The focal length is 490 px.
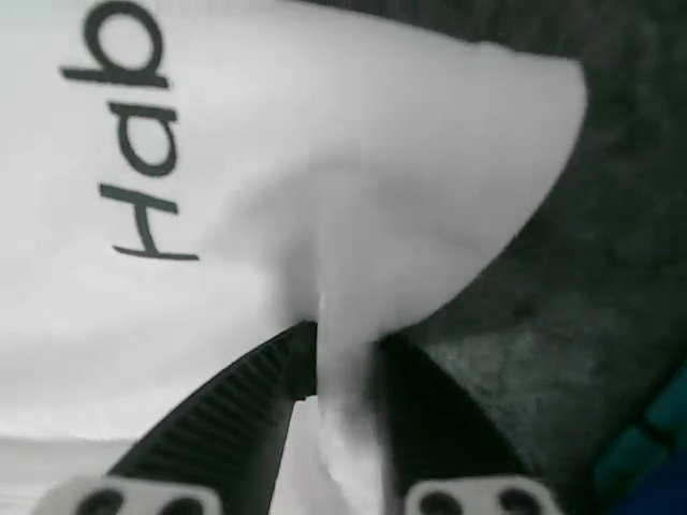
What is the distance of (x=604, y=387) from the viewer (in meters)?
0.13

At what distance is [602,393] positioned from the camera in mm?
133

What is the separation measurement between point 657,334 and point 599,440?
0.131ft

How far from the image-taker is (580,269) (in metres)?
0.12

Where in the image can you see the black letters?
(134, 150)

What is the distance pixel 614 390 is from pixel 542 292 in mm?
39

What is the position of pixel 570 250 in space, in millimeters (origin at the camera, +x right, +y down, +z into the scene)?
(54, -1, 114)

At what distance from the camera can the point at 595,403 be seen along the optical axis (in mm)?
136

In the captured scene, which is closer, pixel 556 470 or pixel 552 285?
pixel 552 285

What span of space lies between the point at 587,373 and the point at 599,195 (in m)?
0.05

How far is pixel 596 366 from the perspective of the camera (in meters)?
0.13

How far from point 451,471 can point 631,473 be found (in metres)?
0.10

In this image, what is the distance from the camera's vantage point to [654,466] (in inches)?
5.56

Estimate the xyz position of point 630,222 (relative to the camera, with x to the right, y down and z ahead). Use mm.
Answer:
(65, -7, 109)

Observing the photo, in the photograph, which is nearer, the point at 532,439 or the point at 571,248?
the point at 571,248

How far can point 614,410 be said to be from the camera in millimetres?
136

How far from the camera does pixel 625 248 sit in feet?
0.37
